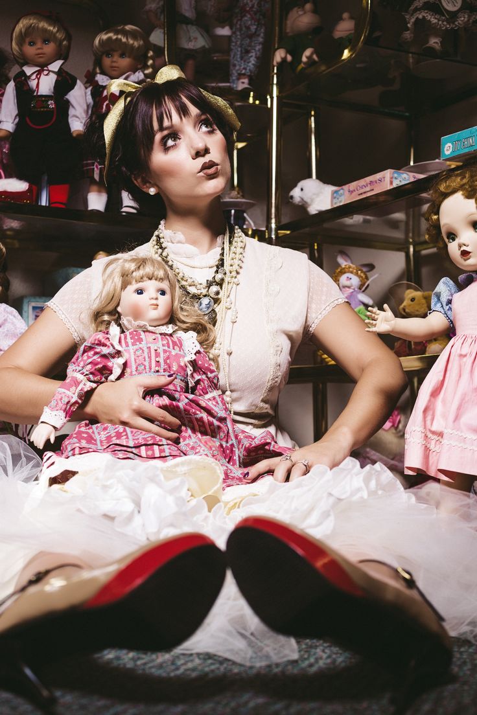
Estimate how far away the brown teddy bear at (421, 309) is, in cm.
178.9
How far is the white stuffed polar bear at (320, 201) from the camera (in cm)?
207.6
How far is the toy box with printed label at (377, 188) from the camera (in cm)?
177.0
